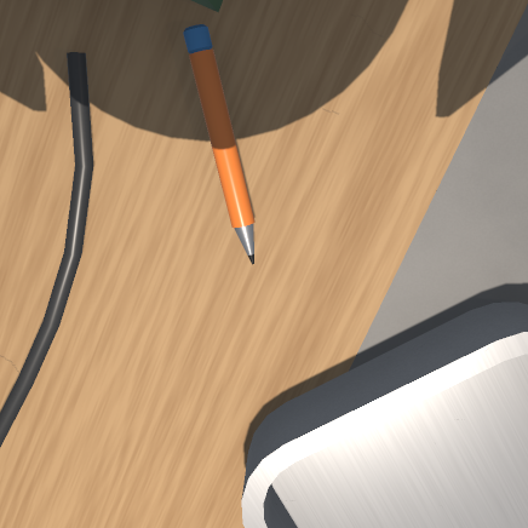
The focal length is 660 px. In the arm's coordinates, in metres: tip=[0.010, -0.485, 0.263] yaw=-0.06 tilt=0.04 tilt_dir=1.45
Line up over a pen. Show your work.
Pen: at (221, 135)
Spot straight below the gripper: (266, 248)
Error right in the image ≈ -0.016 m
Error up in the image ≈ 0.041 m
Image right, in the arm's axes = (cos(yaw), sin(yaw)) = (cos(-0.06), sin(-0.06)) = (0.998, -0.060)
Image up, in the arm's axes = (-sin(yaw), cos(yaw)) = (0.060, 0.998)
Move = error right × image right + error up × image up = -0.016 × (0.998, -0.060) + 0.041 × (0.060, 0.998) = (-0.014, 0.042) m
Target = tip + move = (0.010, -0.485) + (-0.014, 0.042) = (-0.004, -0.443) m
Distance to move = √((-0.014)² + 0.042²) = 0.044 m
Lined up to begin with (within 0.02 m)? 0.044 ≥ 0.02, so no
